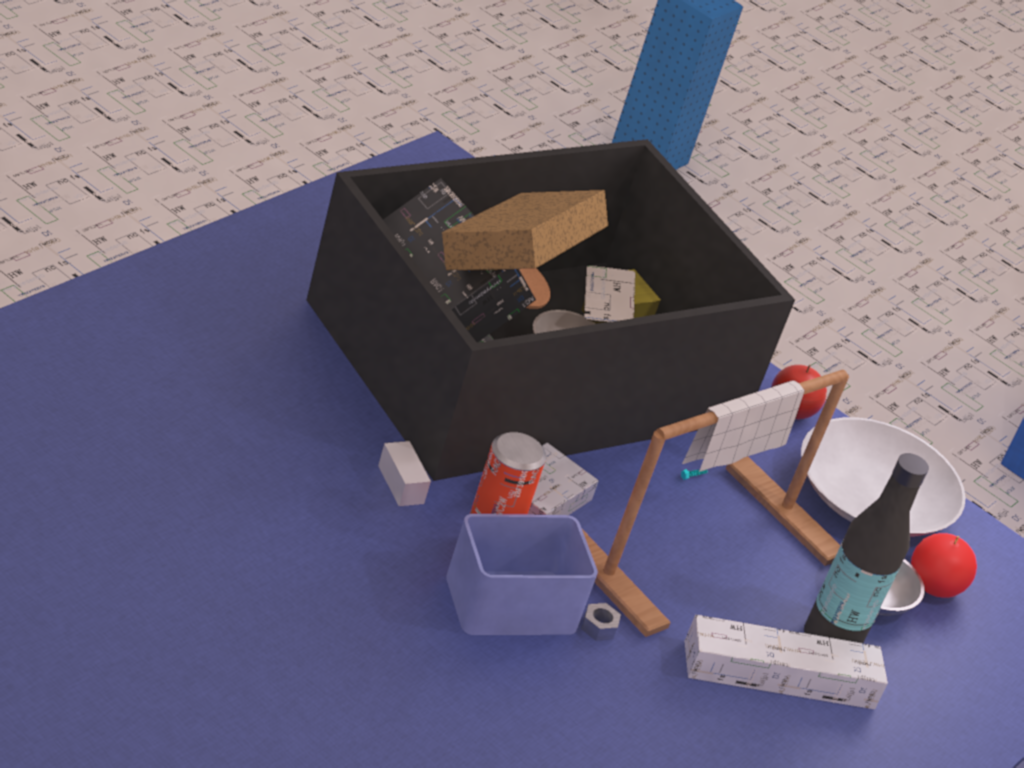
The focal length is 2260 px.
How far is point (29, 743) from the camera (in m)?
1.882
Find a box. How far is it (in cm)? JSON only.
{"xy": [524, 230], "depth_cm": 221.3}
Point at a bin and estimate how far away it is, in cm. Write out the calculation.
Pixel: (520, 555)
Endpoints: (447, 574), (596, 574)
Size in pixels = 596 - 447 = 149 px
Actual size ≈ 14.3 cm
Distance from the camera = focal length · actual size / size in pixels = 2260 · 14.3 / 149 = 216.9 cm
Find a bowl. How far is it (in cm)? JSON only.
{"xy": [869, 464], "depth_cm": 246.2}
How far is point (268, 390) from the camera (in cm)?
231.7
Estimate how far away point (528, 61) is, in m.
4.235
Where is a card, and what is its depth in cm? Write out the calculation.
Pixel: (609, 294)
Endpoints: (586, 293), (633, 295)
Size in pixels = √((633 - 586)² + (295 - 293)²) = 47 px
Actual size ≈ 5.3 cm
Distance from the camera = focal length · actual size / size in pixels = 2260 · 5.3 / 47 = 254.9 cm
